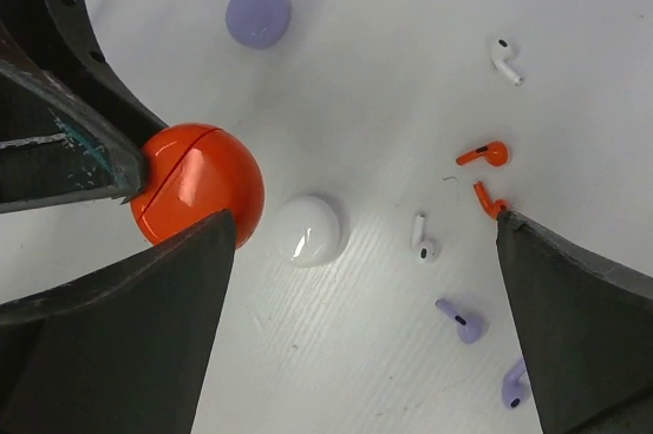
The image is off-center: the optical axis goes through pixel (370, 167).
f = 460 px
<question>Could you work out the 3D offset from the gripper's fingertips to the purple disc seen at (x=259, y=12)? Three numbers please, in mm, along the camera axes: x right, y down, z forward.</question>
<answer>-82, -134, 196</answer>
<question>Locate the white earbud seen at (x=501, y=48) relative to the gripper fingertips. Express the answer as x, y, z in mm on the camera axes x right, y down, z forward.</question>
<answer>86, -93, 147</answer>
